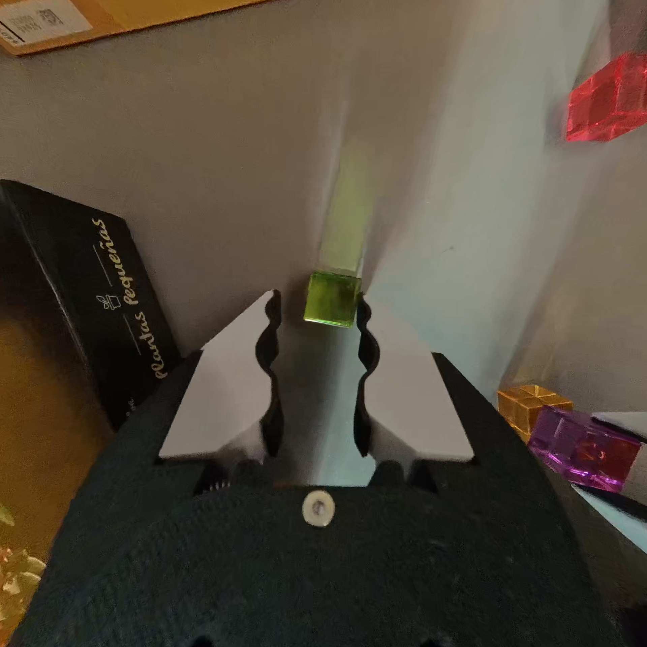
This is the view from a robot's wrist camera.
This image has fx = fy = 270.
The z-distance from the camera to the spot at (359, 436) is 8.4 cm.
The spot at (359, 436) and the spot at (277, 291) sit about 8.4 cm from each other.
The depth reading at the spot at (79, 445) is 10.1 cm.
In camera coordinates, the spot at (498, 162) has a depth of 14.6 cm.
